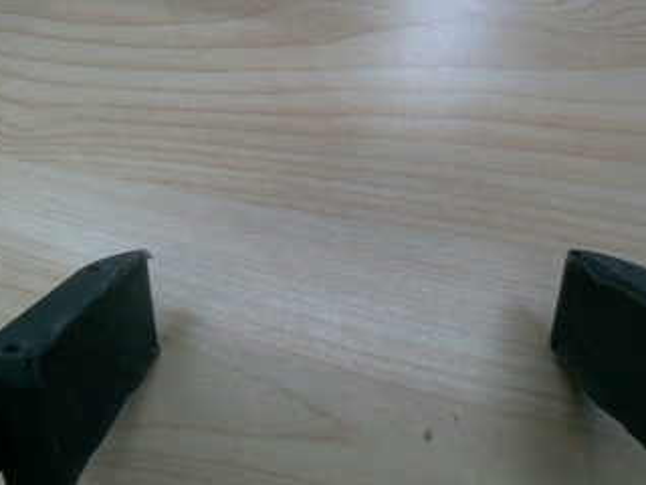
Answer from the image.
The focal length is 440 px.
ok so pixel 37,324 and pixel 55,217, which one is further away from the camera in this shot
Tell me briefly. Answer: My answer is pixel 55,217.
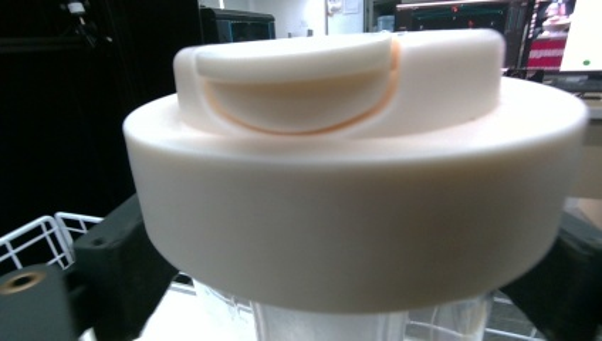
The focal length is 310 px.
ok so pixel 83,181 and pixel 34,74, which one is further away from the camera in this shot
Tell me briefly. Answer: My answer is pixel 83,181.
